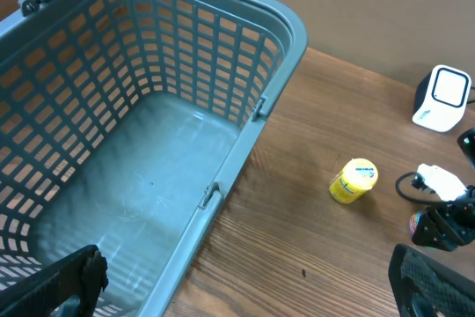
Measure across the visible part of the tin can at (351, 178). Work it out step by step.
True size ≈ 5.2 cm
Edges: (342, 169), (364, 192)
Apparent size = sqrt((364 - 342)^2 + (192 - 169)^2) = 32 px
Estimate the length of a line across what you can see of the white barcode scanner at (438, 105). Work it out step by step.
True size ≈ 14.1 cm
Edges: (431, 128), (451, 67)
Apparent size = sqrt((451 - 431)^2 + (128 - 67)^2) = 64 px
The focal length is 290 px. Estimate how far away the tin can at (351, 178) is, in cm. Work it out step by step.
Depth = focal length * true size / apparent size = 290 * 5.2 / 32 = 47.1 cm
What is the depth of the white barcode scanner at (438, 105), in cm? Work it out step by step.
Depth = focal length * true size / apparent size = 290 * 14.1 / 64 = 63.9 cm
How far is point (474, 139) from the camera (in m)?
0.401
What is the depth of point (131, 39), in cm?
45.7
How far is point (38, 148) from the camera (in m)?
0.387
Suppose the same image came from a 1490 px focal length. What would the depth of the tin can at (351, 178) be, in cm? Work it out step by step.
Depth = focal length * true size / apparent size = 1490 * 5.2 / 32 = 242.1 cm
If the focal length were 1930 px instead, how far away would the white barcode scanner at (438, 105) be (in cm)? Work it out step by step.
Depth = focal length * true size / apparent size = 1930 * 14.1 / 64 = 425.2 cm
